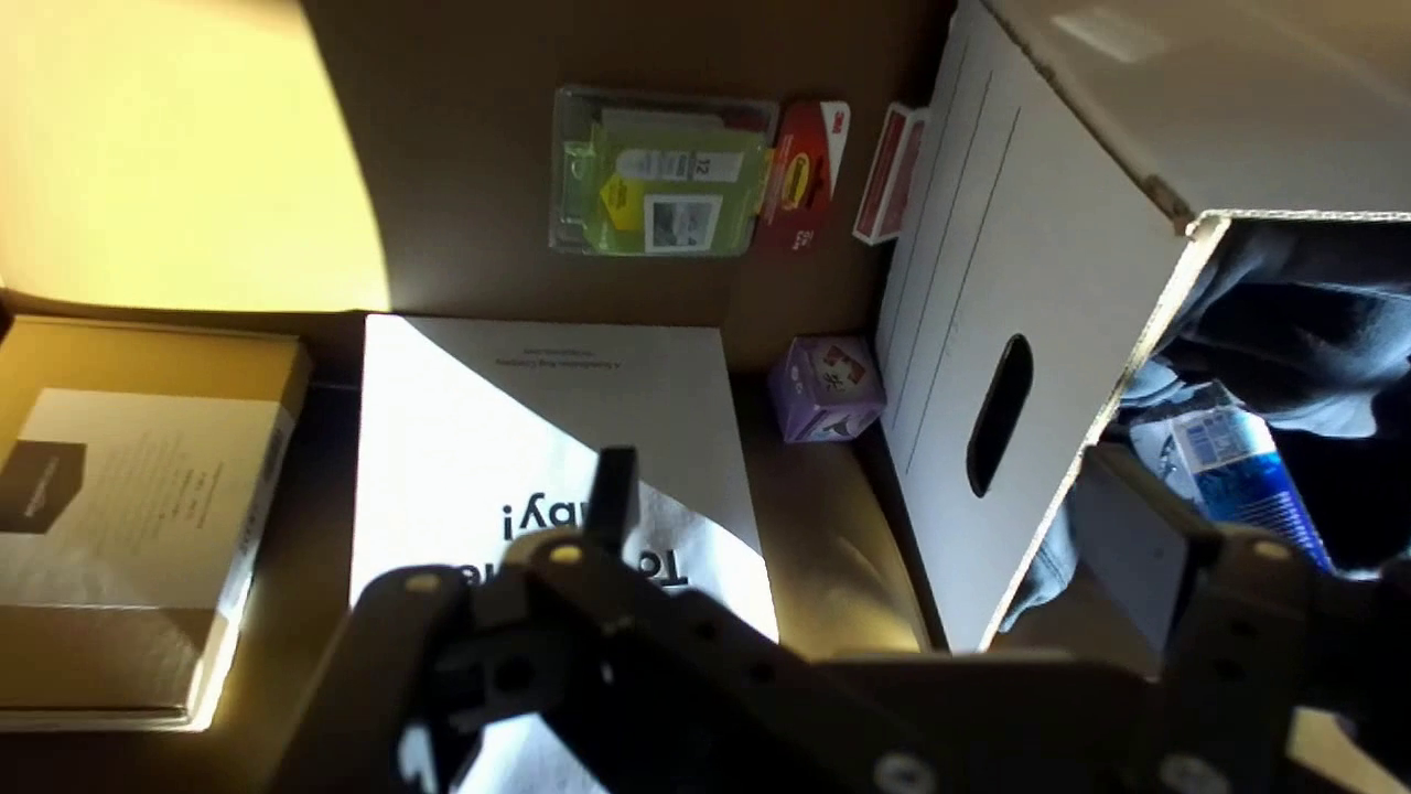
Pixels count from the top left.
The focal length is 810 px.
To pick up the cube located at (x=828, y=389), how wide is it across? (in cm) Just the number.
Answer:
8.0
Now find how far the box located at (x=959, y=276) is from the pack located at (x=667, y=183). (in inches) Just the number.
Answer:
6.6
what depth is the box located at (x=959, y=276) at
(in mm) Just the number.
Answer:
421
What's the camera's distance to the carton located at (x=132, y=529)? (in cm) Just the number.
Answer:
42.1
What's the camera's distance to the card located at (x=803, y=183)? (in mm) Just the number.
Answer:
486
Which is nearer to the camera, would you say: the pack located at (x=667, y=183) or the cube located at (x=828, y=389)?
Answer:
pack
